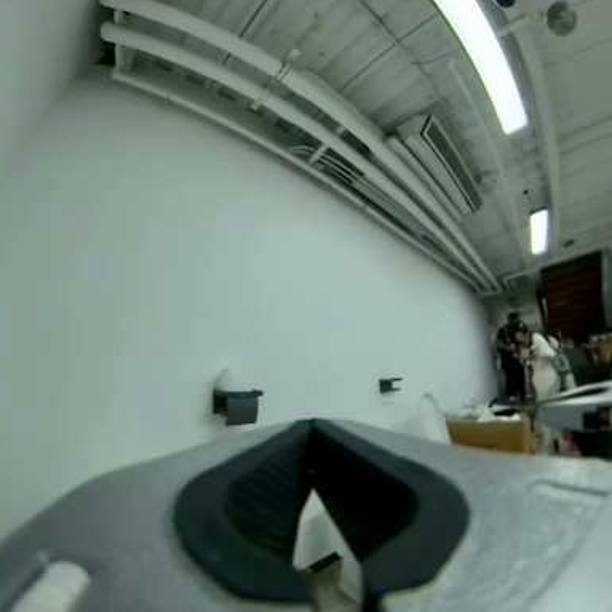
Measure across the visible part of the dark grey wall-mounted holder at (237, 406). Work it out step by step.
Real size ≈ 20.3 cm
Edges: (213, 407), (258, 407)
Size in pixels = 258 - 213 = 45 px
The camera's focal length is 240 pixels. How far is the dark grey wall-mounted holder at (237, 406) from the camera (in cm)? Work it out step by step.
Distance = focal length · real size / size in pixels = 240 · 20.3 / 45 = 108.3 cm
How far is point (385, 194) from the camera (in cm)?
215.7
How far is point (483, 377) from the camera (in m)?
3.645
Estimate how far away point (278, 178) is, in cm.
166.5
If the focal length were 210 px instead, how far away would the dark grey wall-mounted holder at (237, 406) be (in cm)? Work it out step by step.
Distance = focal length · real size / size in pixels = 210 · 20.3 / 45 = 94.7 cm
